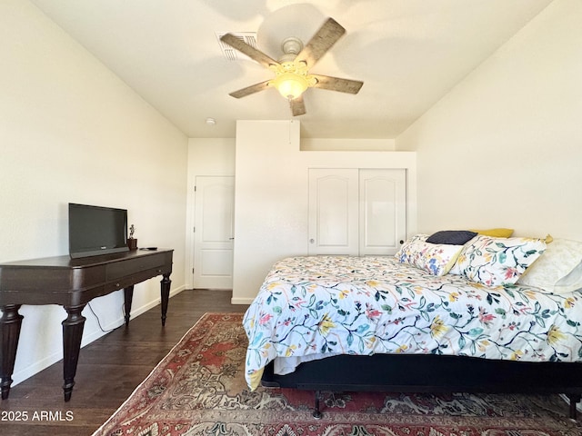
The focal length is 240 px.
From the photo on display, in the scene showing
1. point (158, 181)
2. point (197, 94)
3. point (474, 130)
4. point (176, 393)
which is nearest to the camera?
point (176, 393)

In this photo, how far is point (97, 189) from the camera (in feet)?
7.55

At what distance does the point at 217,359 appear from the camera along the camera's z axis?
6.45 ft

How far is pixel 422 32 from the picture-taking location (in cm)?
187

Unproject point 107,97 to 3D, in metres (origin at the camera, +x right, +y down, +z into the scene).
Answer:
(-1.83, -1.20, 2.39)

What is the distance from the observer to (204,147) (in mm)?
4215

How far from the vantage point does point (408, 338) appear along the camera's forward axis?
131 cm

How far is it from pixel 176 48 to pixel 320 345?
2.56 metres

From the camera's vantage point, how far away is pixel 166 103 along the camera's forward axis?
118 inches

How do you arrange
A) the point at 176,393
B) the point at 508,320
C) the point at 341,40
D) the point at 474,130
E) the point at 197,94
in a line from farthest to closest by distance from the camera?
1. the point at 197,94
2. the point at 474,130
3. the point at 341,40
4. the point at 176,393
5. the point at 508,320

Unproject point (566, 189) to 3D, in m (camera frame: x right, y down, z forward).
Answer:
(1.78, -0.18, 1.54)

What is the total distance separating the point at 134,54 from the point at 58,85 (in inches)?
25.7

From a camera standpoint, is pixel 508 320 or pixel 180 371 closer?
pixel 508 320

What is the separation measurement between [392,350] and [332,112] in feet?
9.30

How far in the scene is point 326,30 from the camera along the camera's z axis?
1.50 m

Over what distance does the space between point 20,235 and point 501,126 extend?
3768 millimetres

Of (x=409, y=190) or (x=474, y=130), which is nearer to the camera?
(x=474, y=130)

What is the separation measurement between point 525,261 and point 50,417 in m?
2.87

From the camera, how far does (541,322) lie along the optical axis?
4.15 feet

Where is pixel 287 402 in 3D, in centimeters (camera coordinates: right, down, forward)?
(-2, 115, 149)

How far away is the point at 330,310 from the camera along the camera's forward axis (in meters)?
1.33

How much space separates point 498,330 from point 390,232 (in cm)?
230

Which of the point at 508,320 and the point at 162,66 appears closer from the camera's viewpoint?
the point at 508,320
